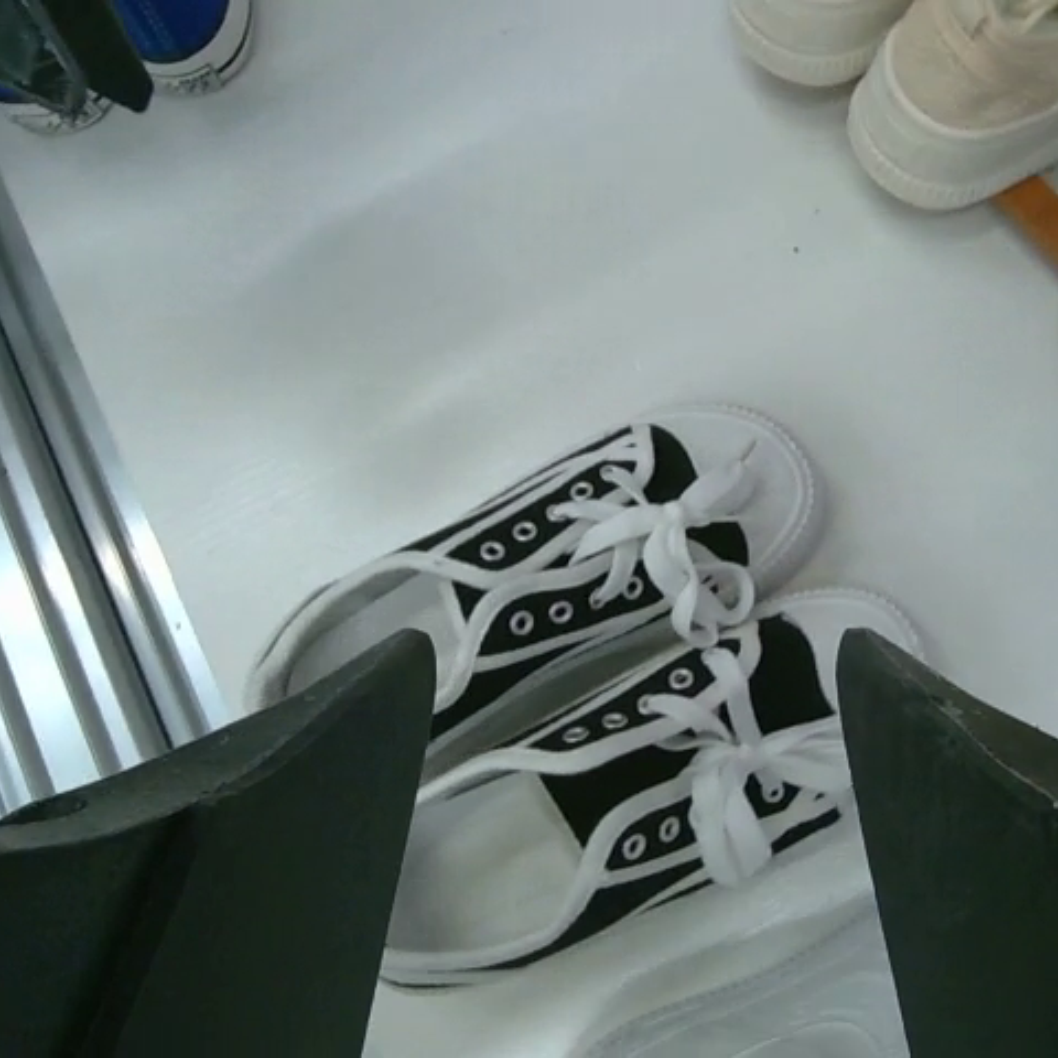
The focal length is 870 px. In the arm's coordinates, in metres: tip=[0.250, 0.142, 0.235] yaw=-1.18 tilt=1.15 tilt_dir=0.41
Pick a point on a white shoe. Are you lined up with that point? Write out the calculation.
White shoe: pixel (981, 93)
Spot straight below the gripper: (653, 716)
Offset right in the image ≈ 0.130 m
Offset up in the image ≈ 0.242 m
Image right, in the arm's axes = (cos(yaw), sin(yaw)) = (cos(-1.18), sin(-1.18)) = (0.381, -0.925)
Image up, in the arm's axes = (-sin(yaw), cos(yaw)) = (0.925, 0.381)
Move = offset right * image right + offset up * image up = 0.130 * (0.381, -0.925) + 0.242 * (0.925, 0.381) = (0.273, -0.028) m
New position = tip + move = (0.250, 0.142) + (0.273, -0.028) = (0.523, 0.114) m
Length of the move = sqrt(0.273^2 + (-0.028)^2) = 0.274 m
Lined up (within 0.02 m)? 0.274 >= 0.02, so no
